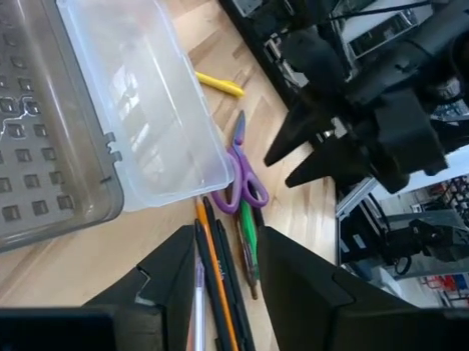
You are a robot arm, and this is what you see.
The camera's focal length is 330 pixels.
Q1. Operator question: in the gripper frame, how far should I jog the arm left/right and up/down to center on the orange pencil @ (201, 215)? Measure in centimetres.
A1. left by 0.6 centimetres, then down by 7.9 centimetres

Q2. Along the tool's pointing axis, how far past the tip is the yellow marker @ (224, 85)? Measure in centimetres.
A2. roughly 36.1 centimetres

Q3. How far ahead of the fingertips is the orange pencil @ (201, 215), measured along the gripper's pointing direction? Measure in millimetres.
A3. roughly 185 millimetres

